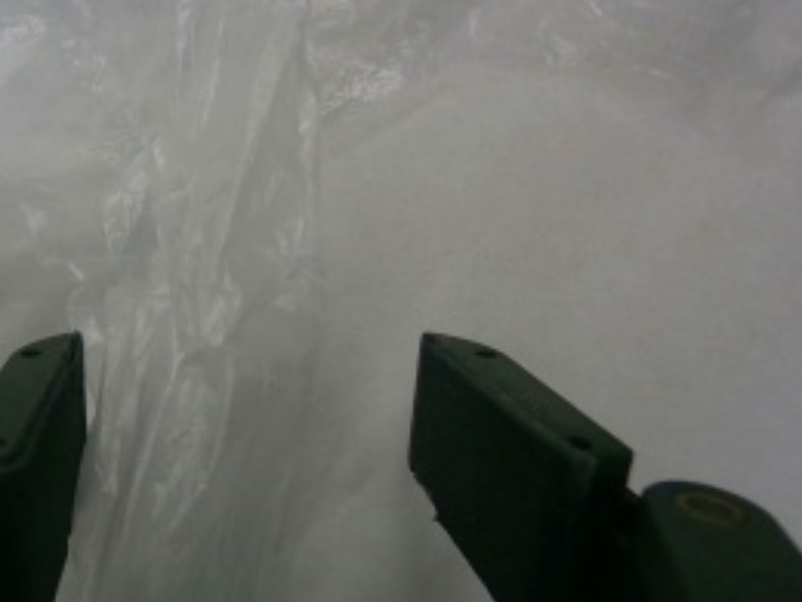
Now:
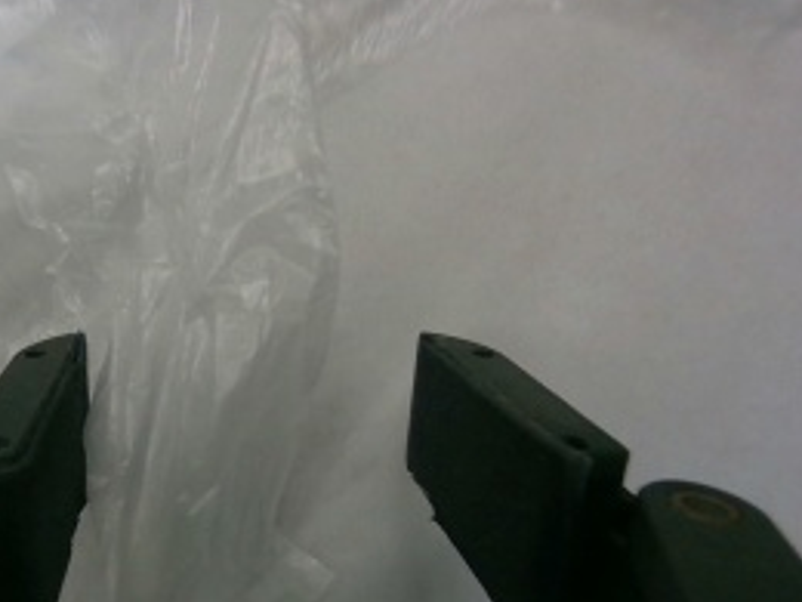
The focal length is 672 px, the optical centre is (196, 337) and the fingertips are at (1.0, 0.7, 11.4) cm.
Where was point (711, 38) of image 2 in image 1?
[702, 99]
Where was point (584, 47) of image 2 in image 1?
[579, 101]
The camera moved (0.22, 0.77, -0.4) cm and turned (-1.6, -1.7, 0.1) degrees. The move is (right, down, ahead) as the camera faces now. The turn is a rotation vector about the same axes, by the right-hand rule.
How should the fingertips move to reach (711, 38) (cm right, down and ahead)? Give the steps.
Match in image 1: (702, 99)
Lens distortion: small
With the camera's turn undone = (702, 99) rotated by (1.6, 1.7, -0.1) degrees = (739, 71)
Shift in y = 71 - 38 = 33 px
Pixels from centre = 71 - 337 = -266 px
Depth = (focal length * move down - pixels from centre * move ahead) / shift = (672 * 0.77 - (-266) * (-0.4)) / 33 = (517.44 - 106.4) / 33 = 411.04 / 33 = 12.5 cm
Right of the camera = (x - centre x) * depth / focal length = (711 - 196) * 12.5 / 672 = 9.6 cm
Down from the camera = (y - centre y) * depth / focal length = (38 - 337) * 12.5 / 672 = -5.6 cm
From the fingertips = (right, down, depth) - fingertips = (9.6, -5.6, 12.5) - (1.0, 0.7, 11.4) = (8.6, -6.3, 1.1) cm
Would the fingertips close on that exact spot? no
